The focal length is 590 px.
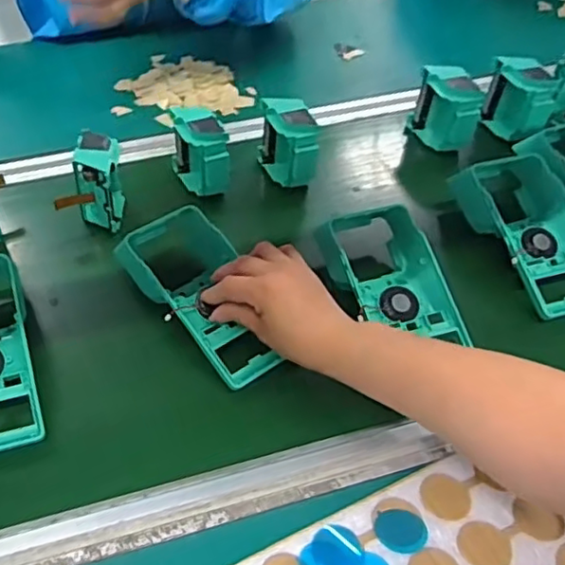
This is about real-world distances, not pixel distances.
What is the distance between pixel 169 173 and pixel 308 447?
1.225 feet

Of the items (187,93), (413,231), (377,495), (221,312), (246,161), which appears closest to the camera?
(377,495)

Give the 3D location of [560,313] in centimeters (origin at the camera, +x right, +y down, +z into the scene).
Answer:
(25.4, 3.3, 59.0)

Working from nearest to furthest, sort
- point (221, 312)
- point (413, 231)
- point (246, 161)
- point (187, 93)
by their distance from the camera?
point (221, 312) → point (413, 231) → point (246, 161) → point (187, 93)

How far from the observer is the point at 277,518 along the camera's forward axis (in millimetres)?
407

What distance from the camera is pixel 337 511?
1.342 feet

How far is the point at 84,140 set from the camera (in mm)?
598

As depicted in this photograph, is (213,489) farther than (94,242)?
No

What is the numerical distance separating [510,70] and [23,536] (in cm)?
72.0

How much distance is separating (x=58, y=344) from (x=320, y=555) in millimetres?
296

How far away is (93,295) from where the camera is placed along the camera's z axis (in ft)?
1.849

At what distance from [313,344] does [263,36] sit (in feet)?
2.335

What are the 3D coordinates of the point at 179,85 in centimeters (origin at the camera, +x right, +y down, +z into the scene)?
(-14.0, -25.6, 82.1)

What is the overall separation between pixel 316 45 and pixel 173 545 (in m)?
0.993

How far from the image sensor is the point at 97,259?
598 millimetres

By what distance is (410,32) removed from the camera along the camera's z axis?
116.2cm

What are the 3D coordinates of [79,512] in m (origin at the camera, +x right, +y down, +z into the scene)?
(-0.148, 0.167, 0.401)

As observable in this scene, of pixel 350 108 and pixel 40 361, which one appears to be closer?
pixel 40 361

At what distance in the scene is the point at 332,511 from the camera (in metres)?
0.409

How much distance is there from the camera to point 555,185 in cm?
65.7

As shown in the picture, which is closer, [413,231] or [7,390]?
[7,390]

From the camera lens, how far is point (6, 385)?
1.503ft

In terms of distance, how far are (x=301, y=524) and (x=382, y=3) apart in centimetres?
101.1
